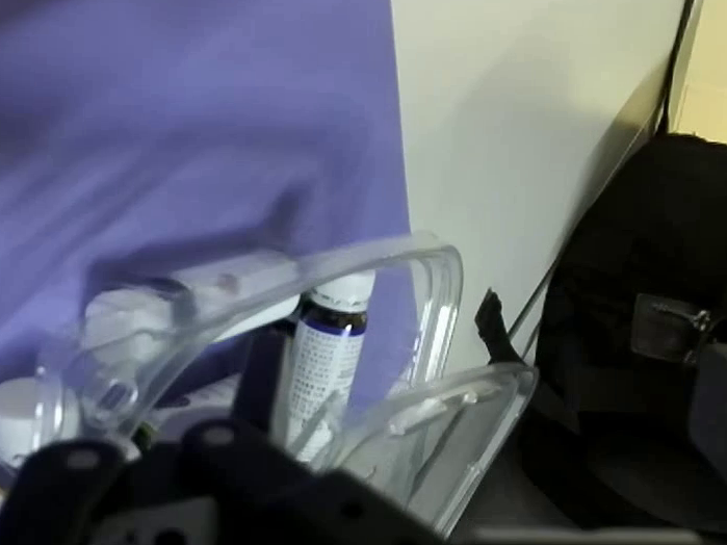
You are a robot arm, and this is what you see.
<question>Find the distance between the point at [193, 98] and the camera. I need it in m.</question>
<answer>~0.226 meters</answer>
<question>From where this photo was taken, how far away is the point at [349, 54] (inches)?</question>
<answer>~11.4 inches</answer>
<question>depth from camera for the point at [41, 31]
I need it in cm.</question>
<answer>~17.8 centimeters</answer>
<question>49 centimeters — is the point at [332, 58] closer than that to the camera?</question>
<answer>yes</answer>
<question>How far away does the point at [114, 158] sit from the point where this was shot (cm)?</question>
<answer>~20.7 centimeters</answer>
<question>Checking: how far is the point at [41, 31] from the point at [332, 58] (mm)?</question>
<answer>~122 millimeters</answer>
